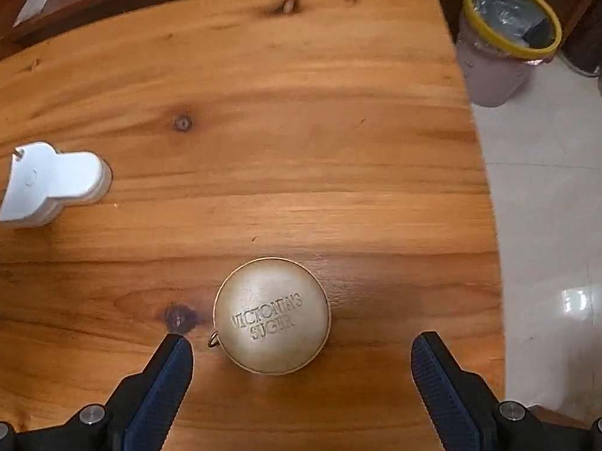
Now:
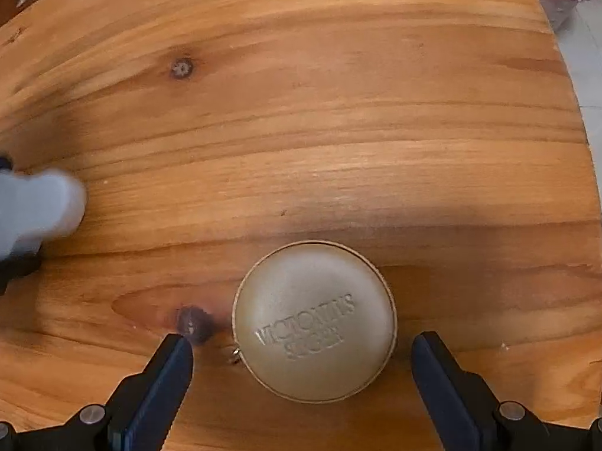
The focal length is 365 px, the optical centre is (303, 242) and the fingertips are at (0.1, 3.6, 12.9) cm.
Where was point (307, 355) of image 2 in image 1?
[266, 336]
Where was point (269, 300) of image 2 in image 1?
[241, 296]
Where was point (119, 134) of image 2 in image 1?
[128, 168]
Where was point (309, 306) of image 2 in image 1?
[269, 301]
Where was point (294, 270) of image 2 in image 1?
[260, 276]
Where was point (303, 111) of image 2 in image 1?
[272, 166]
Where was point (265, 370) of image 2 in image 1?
[235, 348]
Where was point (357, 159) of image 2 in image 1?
[309, 203]
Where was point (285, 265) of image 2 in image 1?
[254, 272]
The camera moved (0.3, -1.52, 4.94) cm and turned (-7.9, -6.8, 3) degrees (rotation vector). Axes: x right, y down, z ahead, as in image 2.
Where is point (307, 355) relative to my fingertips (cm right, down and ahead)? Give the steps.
Match in image 1: (266, 336)
Lens distortion: small
Corrected for the turn = (266, 336) rotated by (7.9, 6.8, -3) degrees = (313, 284)
Disparity in y = 284 - 355 = -71 px
Pixels from centre = 284 - 242 = 42 px
Depth = (focal length × move down - pixels from centre × move ahead) / disparity = (365 × (-1.52) - 42 × 4.94) / (-71) = (-554.8 - 207.48) / (-71) = -762.28 / (-71) = 10.7 cm
Right of the camera = (x - centre x) × depth / focal length = (307 - 303) × 10.7 / 365 = 0.1 cm
Down from the camera = (y - centre y) × depth / focal length = (355 - 242) × 10.7 / 365 = 3.3 cm
Offset = (right, down, depth) - fingertips = (0.1, 3.3, 10.7) - (0.1, 3.6, 12.9) = (0.0, -0.3, -2.2) cm
Is that point where the fingertips would close? yes
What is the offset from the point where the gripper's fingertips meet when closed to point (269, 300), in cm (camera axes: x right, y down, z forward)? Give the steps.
Match in image 1: (241, 296)
Lens distortion: small
Corrected for the turn = (241, 296) rotated by (7.9, 6.8, -3) degrees = (287, 247)
Disparity in y = 247 - 300 = -53 px
Pixels from centre = 247 - 242 = 5 px
Depth = (focal length × move down - pixels from centre × move ahead) / disparity = (365 × (-1.52) - 5 × 4.94) / (-53) = (-554.8 - 24.7) / (-53) = -579.5 / (-53) = 10.9 cm
Right of the camera = (x - centre x) × depth / focal length = (269 - 303) × 10.9 / 365 = -1.0 cm
Down from the camera = (y - centre y) × depth / focal length = (300 - 242) × 10.9 / 365 = 1.7 cm
Offset = (right, down, depth) - fingertips = (-1.0, 1.7, 10.9) - (0.1, 3.6, 12.9) = (-1.1, -1.9, -2.0) cm
Is that point where the fingertips would close? no
